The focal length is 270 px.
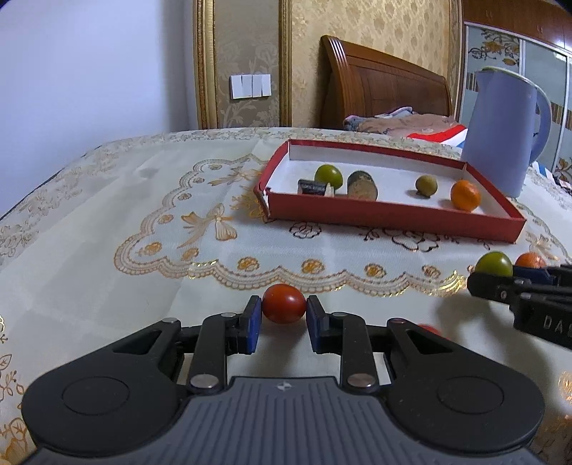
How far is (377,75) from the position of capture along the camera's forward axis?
1.261 meters

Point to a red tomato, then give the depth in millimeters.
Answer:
(284, 304), 146 millimeters

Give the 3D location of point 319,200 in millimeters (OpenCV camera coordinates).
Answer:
(34, -36, 251)

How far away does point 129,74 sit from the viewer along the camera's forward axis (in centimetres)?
66.4

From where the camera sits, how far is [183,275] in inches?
8.28

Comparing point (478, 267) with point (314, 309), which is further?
point (478, 267)

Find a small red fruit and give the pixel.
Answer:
[429,329]

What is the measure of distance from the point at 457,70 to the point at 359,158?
3.135 metres

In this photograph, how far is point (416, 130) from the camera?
1.127 metres

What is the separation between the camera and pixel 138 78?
2.277ft

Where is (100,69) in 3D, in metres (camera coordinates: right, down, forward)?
(-0.594, -0.547, 0.583)

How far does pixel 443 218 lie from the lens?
244 mm

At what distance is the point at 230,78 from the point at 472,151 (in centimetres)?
80.9

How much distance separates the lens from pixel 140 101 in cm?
74.0

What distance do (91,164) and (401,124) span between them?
1293 millimetres

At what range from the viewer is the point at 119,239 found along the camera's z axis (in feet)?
0.820

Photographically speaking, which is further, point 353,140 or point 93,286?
point 353,140

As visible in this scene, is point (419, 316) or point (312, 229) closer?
point (419, 316)

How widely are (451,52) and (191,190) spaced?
313.7cm

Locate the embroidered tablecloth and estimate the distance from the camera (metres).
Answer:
(143, 215), 0.290 metres
